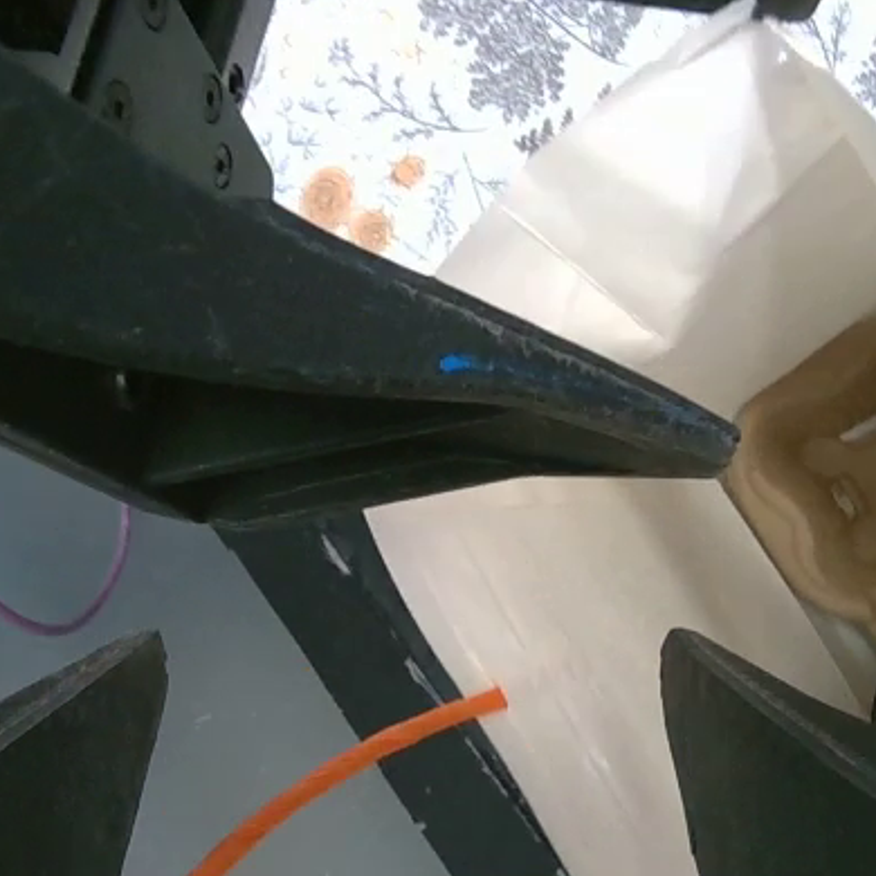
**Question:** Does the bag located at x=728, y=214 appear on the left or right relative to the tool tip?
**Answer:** right

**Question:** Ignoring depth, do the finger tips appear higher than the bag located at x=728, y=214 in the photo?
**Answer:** no

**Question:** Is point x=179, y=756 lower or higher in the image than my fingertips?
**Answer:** lower

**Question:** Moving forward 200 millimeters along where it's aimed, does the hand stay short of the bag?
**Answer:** no

